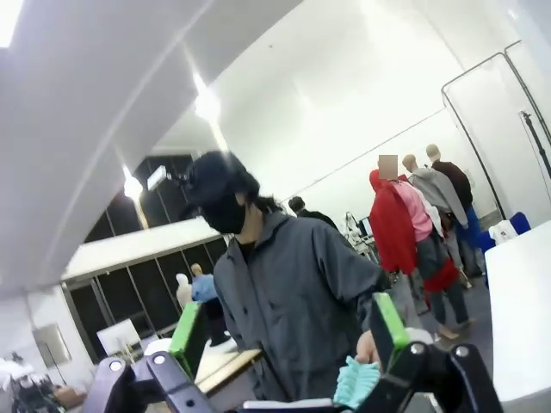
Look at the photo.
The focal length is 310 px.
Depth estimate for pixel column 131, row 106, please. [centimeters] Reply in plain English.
About 175 cm.

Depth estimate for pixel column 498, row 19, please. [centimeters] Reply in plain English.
About 328 cm.

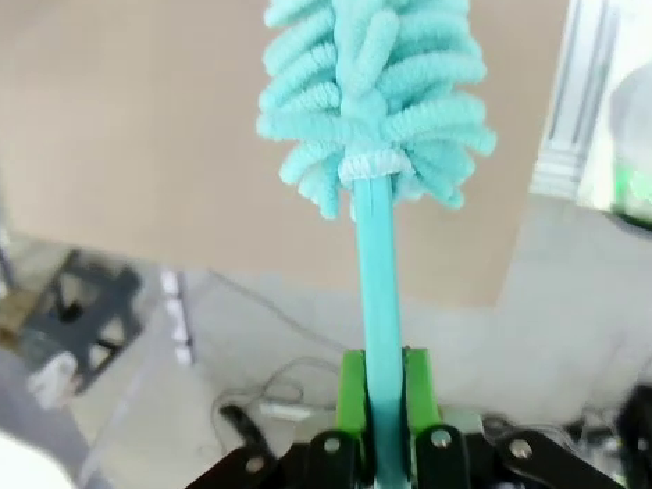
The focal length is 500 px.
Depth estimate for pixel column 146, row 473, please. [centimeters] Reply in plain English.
About 254 cm.

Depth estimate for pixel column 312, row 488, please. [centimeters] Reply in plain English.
About 9 cm.

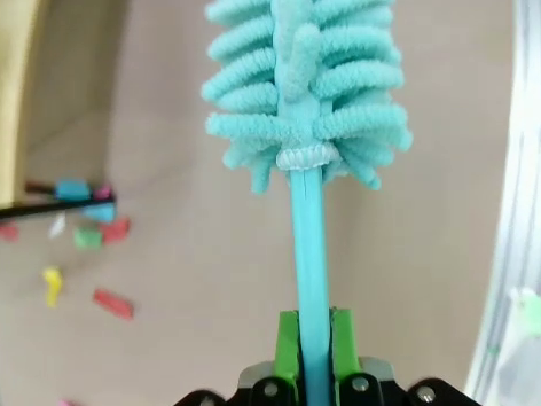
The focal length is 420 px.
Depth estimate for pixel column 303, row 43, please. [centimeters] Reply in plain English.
About 11 cm.

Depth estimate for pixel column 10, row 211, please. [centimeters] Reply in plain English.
About 26 cm.

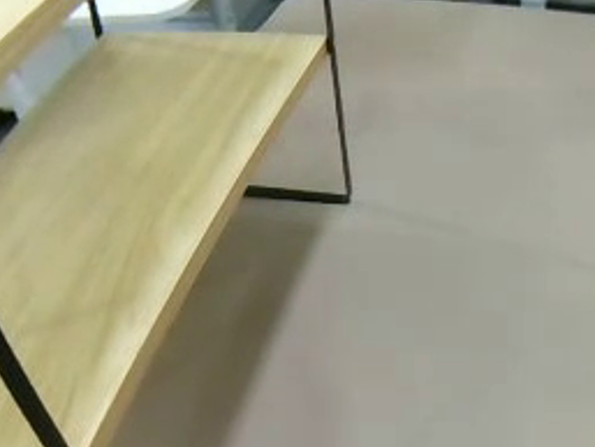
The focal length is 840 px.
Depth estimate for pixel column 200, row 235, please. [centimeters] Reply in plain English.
About 47 cm.

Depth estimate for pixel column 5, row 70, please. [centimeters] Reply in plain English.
About 30 cm.

